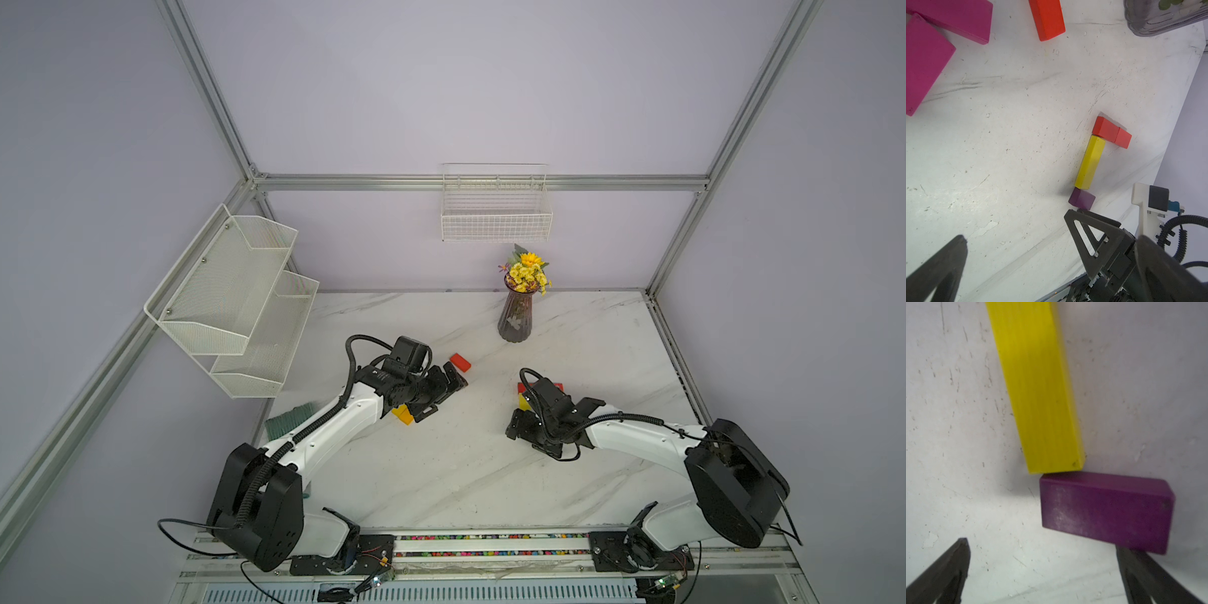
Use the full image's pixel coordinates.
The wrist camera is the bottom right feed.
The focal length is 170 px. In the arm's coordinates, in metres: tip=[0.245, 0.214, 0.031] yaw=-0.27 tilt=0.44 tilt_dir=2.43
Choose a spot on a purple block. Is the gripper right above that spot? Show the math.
Purple block: at (1107, 511)
Spot straight below the gripper: (1054, 524)
Error right in the image ~ 0.031 m
Error up in the image ~ 0.027 m
Image right, in the arm's axes = (cos(yaw), sin(yaw)) = (cos(-0.27), sin(-0.27)) = (0.964, -0.267)
Image up, in the arm's axes = (-sin(yaw), cos(yaw)) = (0.267, 0.964)
Move = error right * image right + error up * image up = 0.031 * (0.964, -0.267) + 0.027 * (0.267, 0.964) = (0.037, 0.018) m
Goal = tip + move = (0.245, 0.214) + (0.037, 0.018) = (0.282, 0.232) m
Distance to move = sqrt(0.037**2 + 0.018**2) = 0.041 m
Lined up (within 0.02 m)? 0.041 >= 0.02, so no
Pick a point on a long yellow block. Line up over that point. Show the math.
Long yellow block: at (1038, 393)
Spot straight below the gripper: (1054, 524)
Error right in the image ~ -0.004 m
Error up in the image ~ 0.077 m
Image right, in the arm's axes = (cos(yaw), sin(yaw)) = (cos(-0.27), sin(-0.27)) = (0.964, -0.267)
Image up, in the arm's axes = (-sin(yaw), cos(yaw)) = (0.267, 0.964)
Move = error right * image right + error up * image up = -0.004 * (0.964, -0.267) + 0.077 * (0.267, 0.964) = (0.017, 0.075) m
Goal = tip + move = (0.245, 0.214) + (0.017, 0.075) = (0.262, 0.289) m
Distance to move = sqrt(0.017**2 + 0.075**2) = 0.077 m
Lined up already (within 0.02 m)? 0.077 >= 0.02, so no
